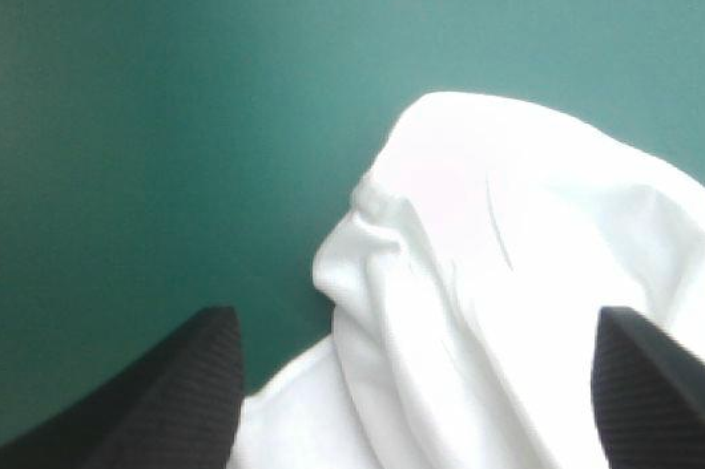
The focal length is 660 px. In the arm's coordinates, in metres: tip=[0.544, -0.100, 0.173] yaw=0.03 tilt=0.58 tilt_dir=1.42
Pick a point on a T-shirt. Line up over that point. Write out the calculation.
T-shirt: pixel (528, 294)
Spot straight below the gripper: (394, 338)
Gap right in the picture ≈ 0.043 m
Gap up in the picture ≈ 0.012 m
Picture right, in the arm's axes = (cos(yaw), sin(yaw)) = (cos(0.03), sin(0.03)) = (1.000, 0.030)
Picture up, in the arm's axes = (-sin(yaw), cos(yaw)) = (-0.030, 1.000)
Move = gap right · picture right + gap up · picture up = 0.043 · (1.000, 0.030) + 0.012 · (-0.030, 1.000) = (0.043, 0.013) m
Goal = tip + move = (0.544, -0.100) + (0.043, 0.013) = (0.587, -0.087) m
Distance to move = √(0.043² + 0.013²) = 0.045 m
Lined up to begin with (within 0.02 m)? 0.045 ≥ 0.02, so no
